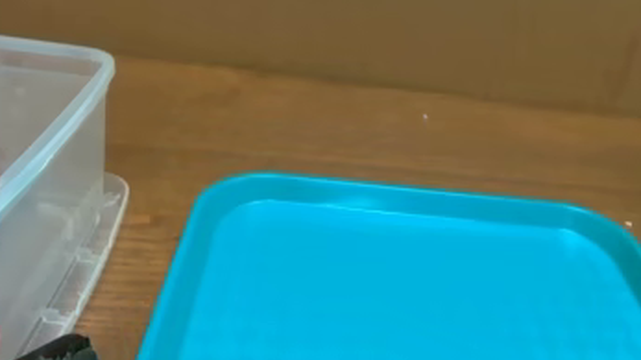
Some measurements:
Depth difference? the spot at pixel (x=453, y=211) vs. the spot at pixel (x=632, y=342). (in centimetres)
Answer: Approximately 8.8 cm.
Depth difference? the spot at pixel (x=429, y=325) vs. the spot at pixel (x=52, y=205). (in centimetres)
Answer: Approximately 4.5 cm.
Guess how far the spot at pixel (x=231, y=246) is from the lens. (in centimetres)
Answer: Approximately 37.5 cm.
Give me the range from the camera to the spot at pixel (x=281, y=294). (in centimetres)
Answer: Approximately 34.4 cm.
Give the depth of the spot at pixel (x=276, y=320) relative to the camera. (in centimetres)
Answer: Approximately 32.8 cm.
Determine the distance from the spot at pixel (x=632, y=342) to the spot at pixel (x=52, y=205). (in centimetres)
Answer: Approximately 31.8 cm.
